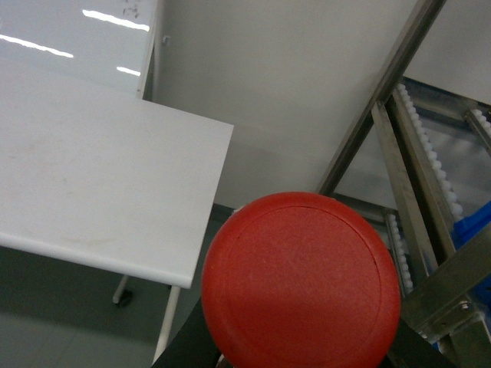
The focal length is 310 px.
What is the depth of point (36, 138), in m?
0.582
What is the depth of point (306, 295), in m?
0.063
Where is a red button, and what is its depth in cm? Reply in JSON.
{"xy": [301, 289], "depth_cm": 6.3}
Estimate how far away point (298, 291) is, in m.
0.063
